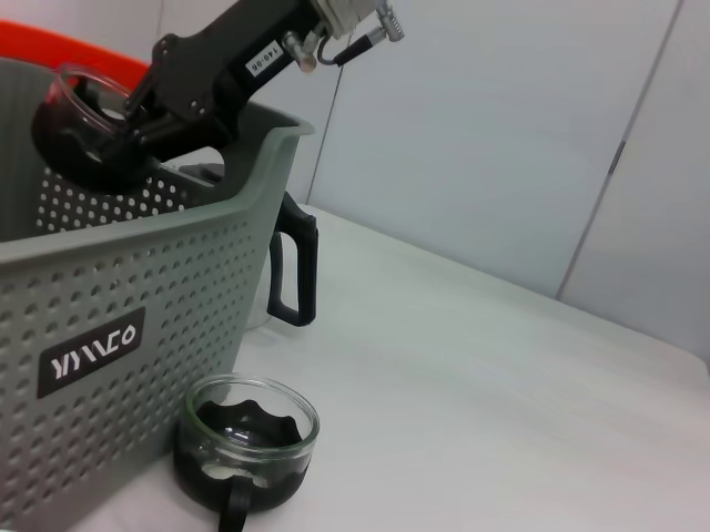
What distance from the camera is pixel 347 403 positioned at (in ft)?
1.647

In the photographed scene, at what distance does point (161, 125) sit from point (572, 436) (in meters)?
0.400

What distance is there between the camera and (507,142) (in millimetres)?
896

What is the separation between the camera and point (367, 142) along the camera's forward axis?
0.976 m

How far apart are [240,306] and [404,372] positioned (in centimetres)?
21.5

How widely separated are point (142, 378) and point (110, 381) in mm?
24

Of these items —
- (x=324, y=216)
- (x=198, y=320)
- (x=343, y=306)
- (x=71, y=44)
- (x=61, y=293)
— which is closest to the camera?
(x=61, y=293)

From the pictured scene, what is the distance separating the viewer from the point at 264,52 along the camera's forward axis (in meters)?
0.391

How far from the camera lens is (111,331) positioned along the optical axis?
284mm

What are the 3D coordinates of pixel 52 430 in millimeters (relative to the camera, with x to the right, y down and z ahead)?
(-118, 64, 273)

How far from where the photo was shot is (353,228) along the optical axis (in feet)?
3.130

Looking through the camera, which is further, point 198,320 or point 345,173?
point 345,173

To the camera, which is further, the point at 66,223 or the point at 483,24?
the point at 483,24

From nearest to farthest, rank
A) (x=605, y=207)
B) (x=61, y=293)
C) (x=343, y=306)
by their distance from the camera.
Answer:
(x=61, y=293), (x=343, y=306), (x=605, y=207)

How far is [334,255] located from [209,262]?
1.588 feet

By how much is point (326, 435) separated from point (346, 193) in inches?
23.39

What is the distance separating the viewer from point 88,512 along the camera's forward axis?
327 mm

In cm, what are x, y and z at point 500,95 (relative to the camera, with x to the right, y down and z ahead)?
(20.1, -22.9, 88.8)

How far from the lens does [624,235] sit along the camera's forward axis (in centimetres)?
86.2

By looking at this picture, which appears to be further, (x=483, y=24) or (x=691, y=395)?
(x=483, y=24)

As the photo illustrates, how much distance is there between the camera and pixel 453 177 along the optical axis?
0.935 metres

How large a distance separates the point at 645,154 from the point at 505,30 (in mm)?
235

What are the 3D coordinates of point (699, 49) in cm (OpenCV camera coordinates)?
(40.8, -25.7, 78.9)
